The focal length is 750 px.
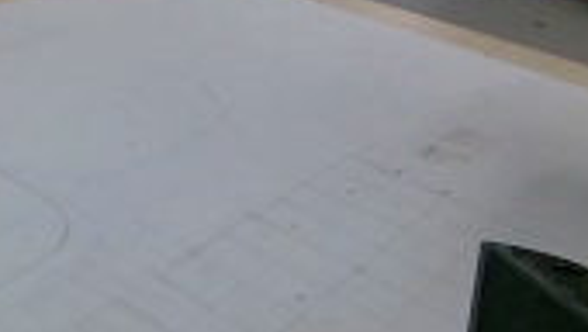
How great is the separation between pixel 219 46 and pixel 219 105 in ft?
0.282

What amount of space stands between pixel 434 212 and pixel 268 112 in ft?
0.345

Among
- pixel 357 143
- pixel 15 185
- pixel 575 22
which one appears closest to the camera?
pixel 15 185

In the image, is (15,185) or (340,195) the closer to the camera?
(15,185)

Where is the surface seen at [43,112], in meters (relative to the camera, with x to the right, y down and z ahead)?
(-0.122, -0.027, 0.355)

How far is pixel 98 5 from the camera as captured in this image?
1.645 feet

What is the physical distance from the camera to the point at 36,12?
471 millimetres

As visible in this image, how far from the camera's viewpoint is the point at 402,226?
12.72 inches

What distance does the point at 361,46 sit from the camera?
0.505m

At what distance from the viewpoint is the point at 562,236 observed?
13.36 inches

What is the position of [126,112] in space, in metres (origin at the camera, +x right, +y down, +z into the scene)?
(-0.084, -0.027, 0.370)

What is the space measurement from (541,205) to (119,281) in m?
0.197

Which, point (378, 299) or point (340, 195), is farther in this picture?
point (340, 195)

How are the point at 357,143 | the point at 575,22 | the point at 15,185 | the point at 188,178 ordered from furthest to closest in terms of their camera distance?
the point at 575,22
the point at 357,143
the point at 188,178
the point at 15,185

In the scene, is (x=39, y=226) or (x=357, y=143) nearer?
(x=39, y=226)

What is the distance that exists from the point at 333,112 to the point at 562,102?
0.145 m

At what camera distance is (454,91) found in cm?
46.3

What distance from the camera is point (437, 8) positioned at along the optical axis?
2983mm

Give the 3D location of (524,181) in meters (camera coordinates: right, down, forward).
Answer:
(0.103, 0.009, 0.378)

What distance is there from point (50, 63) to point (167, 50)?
0.075 metres

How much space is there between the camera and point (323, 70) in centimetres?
46.0

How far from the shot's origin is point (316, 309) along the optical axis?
263 mm

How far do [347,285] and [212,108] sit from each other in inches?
5.72
